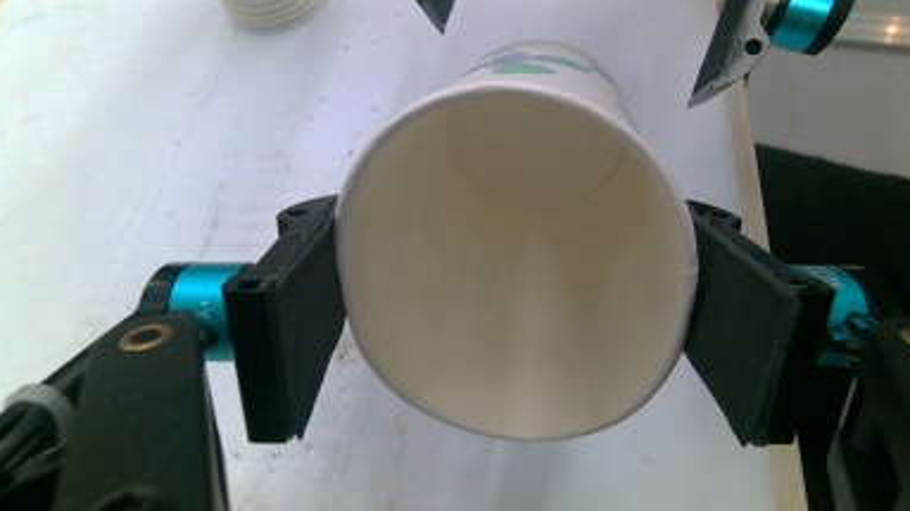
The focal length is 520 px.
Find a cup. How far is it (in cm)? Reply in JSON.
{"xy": [516, 255], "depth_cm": 14.2}
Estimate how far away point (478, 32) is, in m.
0.319
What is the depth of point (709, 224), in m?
0.091
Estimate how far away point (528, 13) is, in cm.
32.3
